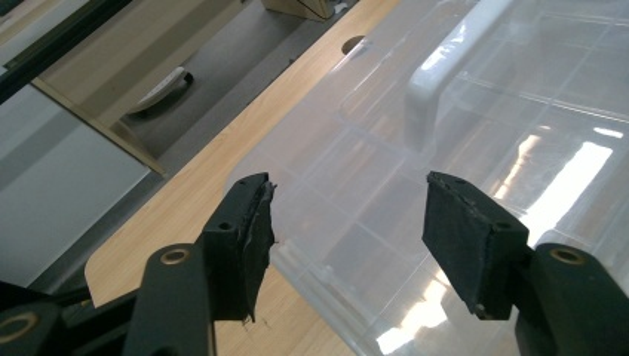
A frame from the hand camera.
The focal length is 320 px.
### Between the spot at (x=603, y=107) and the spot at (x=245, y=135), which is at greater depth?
the spot at (x=245, y=135)

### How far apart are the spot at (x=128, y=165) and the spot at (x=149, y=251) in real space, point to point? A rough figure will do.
about 113 cm

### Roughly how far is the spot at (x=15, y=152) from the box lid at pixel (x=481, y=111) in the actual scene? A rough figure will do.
about 145 cm

